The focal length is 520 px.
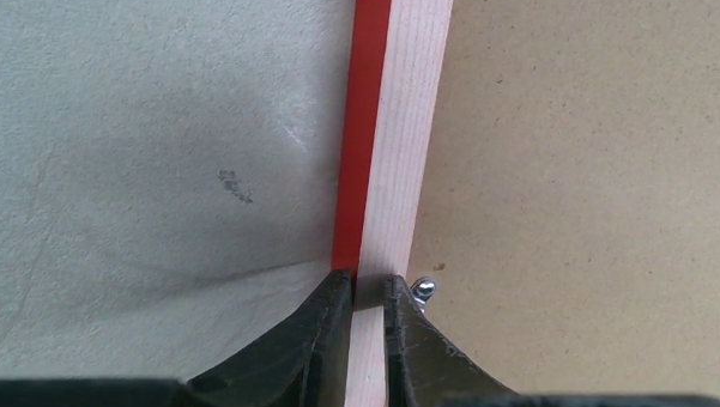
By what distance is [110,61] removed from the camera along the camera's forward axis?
114 millimetres

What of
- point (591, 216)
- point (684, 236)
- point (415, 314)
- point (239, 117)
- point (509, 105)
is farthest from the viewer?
point (684, 236)

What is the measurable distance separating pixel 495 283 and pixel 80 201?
139 millimetres

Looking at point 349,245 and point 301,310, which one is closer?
point 301,310

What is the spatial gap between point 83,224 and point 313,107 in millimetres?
63

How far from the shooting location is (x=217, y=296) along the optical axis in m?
0.153

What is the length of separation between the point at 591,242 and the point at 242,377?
0.550ft

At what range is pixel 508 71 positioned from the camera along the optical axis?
0.153 m

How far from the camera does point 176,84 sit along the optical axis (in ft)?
0.397

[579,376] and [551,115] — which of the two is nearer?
[551,115]

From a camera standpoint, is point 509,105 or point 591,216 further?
point 591,216

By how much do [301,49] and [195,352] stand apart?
9.6 cm

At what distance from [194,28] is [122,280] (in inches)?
2.69

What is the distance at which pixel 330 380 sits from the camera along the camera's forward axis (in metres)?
0.089

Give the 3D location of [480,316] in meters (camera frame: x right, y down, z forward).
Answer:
(0.048, 0.044, 0.199)

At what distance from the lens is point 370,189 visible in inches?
5.24

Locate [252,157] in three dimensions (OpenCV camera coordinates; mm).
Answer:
(-28, -12, 136)

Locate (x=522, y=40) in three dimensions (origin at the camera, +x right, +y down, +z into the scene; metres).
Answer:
(0.049, -0.049, 0.149)

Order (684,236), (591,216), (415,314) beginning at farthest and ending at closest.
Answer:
(684,236) > (591,216) > (415,314)

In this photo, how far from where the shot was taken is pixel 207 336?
0.518ft

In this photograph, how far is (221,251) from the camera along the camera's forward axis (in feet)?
0.479

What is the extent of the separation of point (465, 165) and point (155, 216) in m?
0.092

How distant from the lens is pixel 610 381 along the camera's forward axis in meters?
0.241
